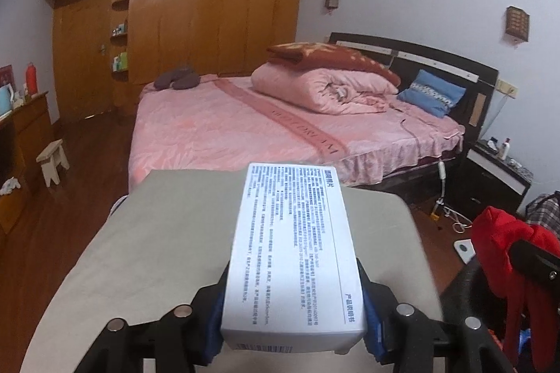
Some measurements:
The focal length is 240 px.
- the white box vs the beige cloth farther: beige cloth
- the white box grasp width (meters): 0.054
